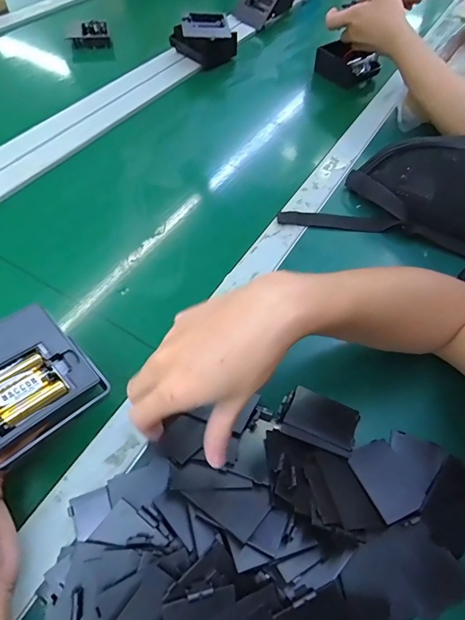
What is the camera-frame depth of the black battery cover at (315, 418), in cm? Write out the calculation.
Edge pixels: (284, 401), (355, 431)
Real size across the view ≈ 6.8 cm
Size in the image = √((355 - 284)² + (431 - 401)²) = 77 px
Focal length ≈ 390 px
Depth = focal length · real size / size in the image = 390 · 6.8 / 77 = 34.4 cm
